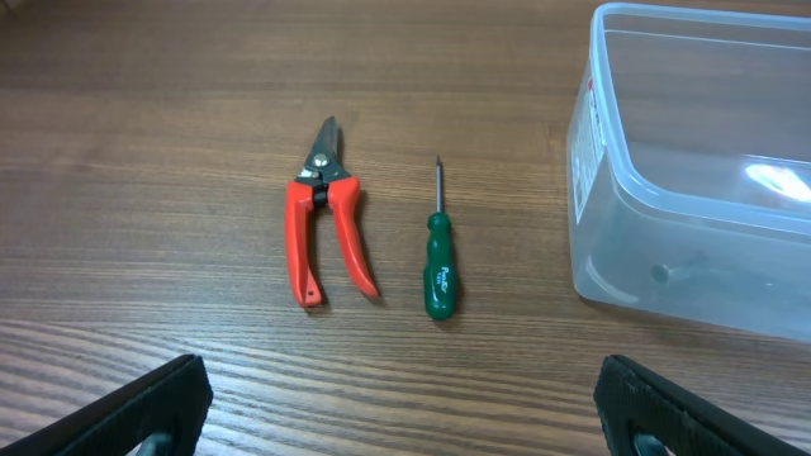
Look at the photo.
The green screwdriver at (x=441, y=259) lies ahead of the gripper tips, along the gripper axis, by 13.7 cm.
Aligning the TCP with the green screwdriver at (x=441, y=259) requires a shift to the right.
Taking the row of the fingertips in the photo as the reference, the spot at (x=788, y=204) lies above it.
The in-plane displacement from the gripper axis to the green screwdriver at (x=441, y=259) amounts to 2.1 cm to the right and 4.9 cm down.
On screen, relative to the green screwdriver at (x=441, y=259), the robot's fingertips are lower.
